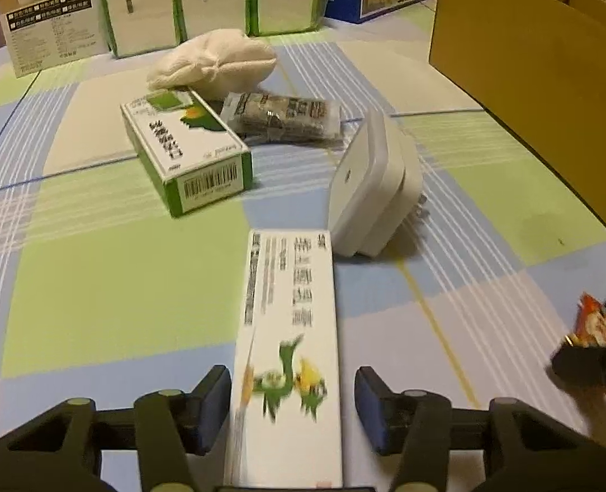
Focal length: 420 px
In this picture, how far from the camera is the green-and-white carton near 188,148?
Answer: Approx. 24.1 cm
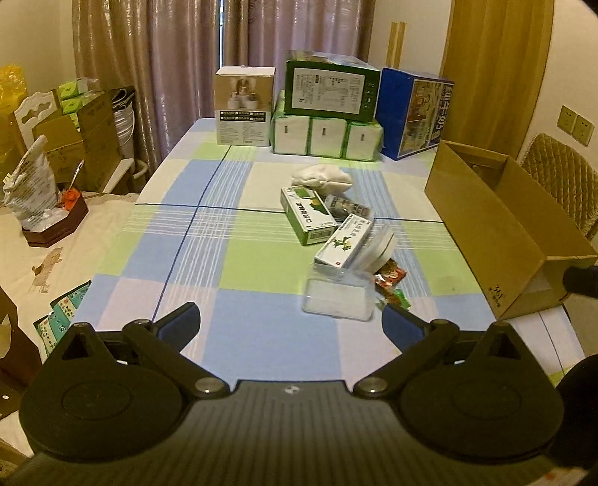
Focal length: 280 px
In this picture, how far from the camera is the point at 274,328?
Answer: Approx. 30.7 cm
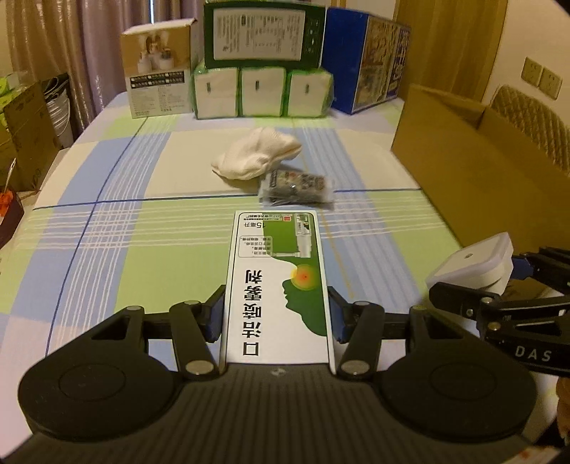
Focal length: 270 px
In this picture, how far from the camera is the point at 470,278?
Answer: Approx. 13.3 cm
